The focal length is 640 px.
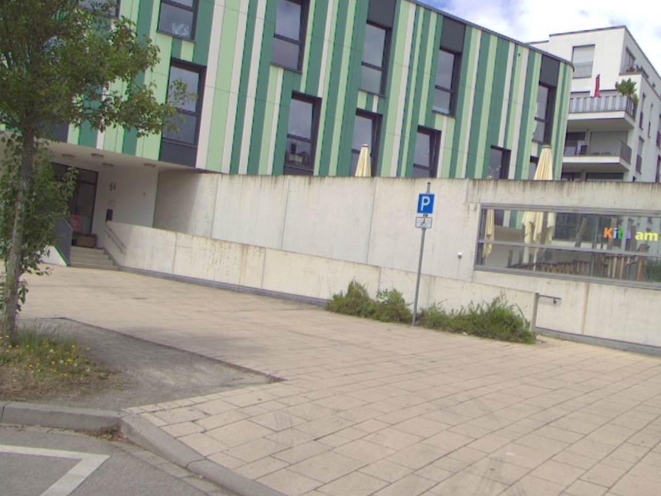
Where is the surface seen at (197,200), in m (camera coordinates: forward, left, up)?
(21.71, 4.32, 1.50)

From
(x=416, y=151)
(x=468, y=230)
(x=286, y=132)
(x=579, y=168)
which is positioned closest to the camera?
(x=468, y=230)

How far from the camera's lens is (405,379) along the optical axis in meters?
7.27

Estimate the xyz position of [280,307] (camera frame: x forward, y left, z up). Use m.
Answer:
(14.58, 1.10, -1.30)

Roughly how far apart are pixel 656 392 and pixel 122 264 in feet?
57.0

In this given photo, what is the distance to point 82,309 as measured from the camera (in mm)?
11108

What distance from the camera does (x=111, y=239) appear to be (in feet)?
71.6

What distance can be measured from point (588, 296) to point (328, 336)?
241 inches

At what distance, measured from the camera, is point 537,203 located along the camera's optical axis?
14.0 m

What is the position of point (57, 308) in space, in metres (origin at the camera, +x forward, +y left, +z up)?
(10.83, 4.40, -0.96)

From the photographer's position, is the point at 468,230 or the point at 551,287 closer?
the point at 551,287

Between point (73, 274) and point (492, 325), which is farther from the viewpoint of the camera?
point (73, 274)

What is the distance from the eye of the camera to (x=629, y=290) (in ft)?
41.1

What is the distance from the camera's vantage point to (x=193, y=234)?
21.7 metres

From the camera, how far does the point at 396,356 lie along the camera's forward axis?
9.00 m

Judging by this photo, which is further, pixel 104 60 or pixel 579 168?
pixel 579 168

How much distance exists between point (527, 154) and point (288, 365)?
22860 mm

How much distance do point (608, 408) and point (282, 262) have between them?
11.0m

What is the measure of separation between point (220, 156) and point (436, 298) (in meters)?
10.9

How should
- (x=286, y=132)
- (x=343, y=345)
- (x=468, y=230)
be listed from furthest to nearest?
(x=286, y=132)
(x=468, y=230)
(x=343, y=345)

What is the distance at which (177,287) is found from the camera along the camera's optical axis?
1659 centimetres

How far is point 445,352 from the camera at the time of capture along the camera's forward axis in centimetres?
981

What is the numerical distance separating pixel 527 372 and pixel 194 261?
1237 cm
